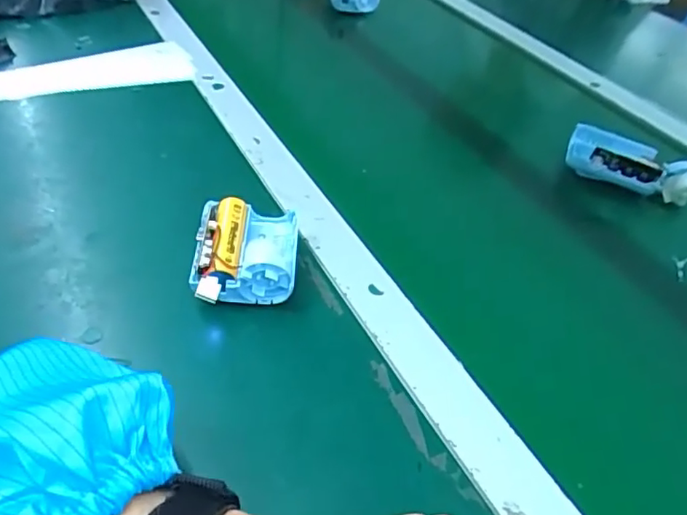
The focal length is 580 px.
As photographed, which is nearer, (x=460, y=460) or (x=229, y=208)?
(x=460, y=460)

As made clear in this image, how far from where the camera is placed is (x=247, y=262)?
0.370 meters

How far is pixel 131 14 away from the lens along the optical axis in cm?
74.6

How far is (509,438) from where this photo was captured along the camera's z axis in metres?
0.342

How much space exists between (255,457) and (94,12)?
0.647 meters

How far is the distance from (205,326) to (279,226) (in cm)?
9.4

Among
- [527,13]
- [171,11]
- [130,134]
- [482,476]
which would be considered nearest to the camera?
[482,476]

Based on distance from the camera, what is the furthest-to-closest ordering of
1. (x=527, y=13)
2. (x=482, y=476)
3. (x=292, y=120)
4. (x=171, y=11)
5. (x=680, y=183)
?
(x=292, y=120)
(x=527, y=13)
(x=171, y=11)
(x=680, y=183)
(x=482, y=476)

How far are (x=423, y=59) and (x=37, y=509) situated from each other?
3.950 feet

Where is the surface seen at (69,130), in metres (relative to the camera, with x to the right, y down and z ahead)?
(-0.289, -0.134, 0.592)

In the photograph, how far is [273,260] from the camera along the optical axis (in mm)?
370

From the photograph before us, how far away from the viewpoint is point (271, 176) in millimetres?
507

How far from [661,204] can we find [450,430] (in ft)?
1.181

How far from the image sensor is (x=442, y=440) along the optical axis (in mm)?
335

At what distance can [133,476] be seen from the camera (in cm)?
20.8

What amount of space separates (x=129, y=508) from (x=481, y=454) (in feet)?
0.661

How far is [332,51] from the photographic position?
44.28 inches

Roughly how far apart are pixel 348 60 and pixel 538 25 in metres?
0.398

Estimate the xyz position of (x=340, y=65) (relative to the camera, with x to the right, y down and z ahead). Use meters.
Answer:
(-0.008, -0.387, 1.166)

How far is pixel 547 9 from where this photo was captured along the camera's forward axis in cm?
115.7

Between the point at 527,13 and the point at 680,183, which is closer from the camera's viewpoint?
the point at 680,183

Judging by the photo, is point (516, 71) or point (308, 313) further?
point (516, 71)

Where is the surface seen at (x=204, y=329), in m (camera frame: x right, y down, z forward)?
(-0.094, 0.048, 0.383)
